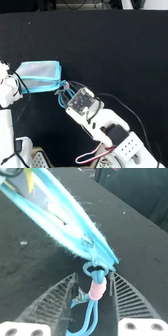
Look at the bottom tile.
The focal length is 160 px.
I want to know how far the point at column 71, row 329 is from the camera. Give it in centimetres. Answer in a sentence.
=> From the lens, the point at column 71, row 329 is about 21.1cm away.
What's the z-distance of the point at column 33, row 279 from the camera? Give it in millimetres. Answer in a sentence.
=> The depth of the point at column 33, row 279 is 244mm.
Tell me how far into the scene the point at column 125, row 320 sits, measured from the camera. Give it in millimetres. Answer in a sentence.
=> In camera coordinates, the point at column 125, row 320 has a depth of 79mm.
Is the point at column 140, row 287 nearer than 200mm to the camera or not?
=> no
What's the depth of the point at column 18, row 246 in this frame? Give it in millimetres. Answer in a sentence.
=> The estimated depth of the point at column 18, row 246 from the camera is 276mm.
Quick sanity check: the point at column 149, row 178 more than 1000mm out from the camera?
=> no
